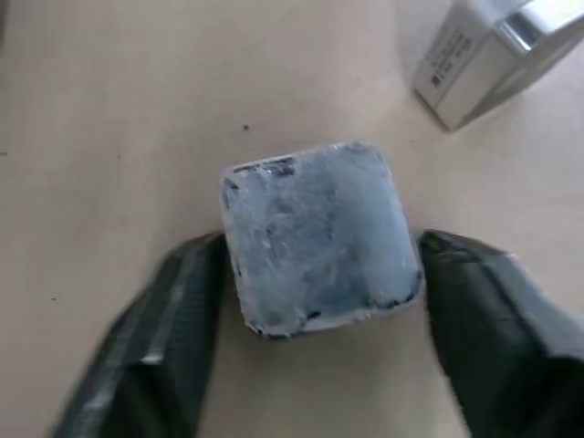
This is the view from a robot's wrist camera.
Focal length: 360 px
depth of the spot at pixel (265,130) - 114 millimetres.
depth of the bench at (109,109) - 114 millimetres.
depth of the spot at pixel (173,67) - 120 millimetres.
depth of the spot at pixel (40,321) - 93 millimetres.
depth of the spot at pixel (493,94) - 101 millimetres.
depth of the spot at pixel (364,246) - 84 millimetres.
